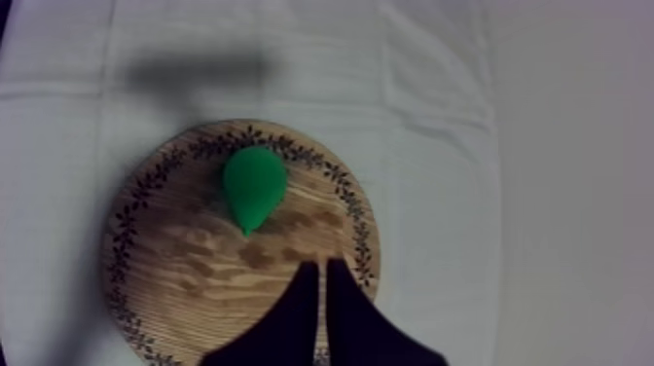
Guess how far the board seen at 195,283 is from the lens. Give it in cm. 35.5
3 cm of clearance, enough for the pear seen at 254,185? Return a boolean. false
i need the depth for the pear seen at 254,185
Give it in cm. 33.5
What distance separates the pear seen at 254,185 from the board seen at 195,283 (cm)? 12.3
